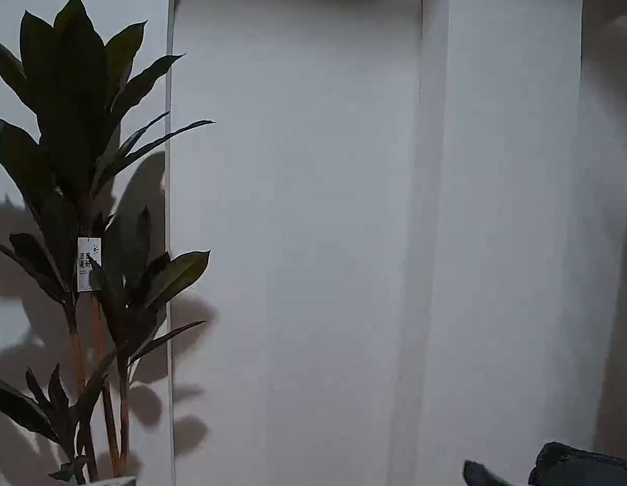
Input: distance camera the spot at (397, 83)
(in metres) Roughly is fine. Digits only.
Output: 1.7
Input: Seen from the camera, which is farther off, the spot at (611, 54) or the spot at (425, 344)?
Output: spot at (611, 54)
Input: Judging from the image, how far is the spot at (425, 344) from the spot at (37, 472)? (in metres) Roughly is fine. Digits only.
Output: 1.2
